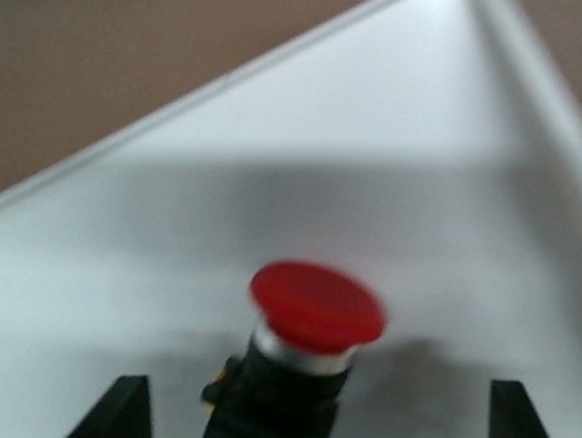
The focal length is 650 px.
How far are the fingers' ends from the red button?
The gap is 2.7cm.
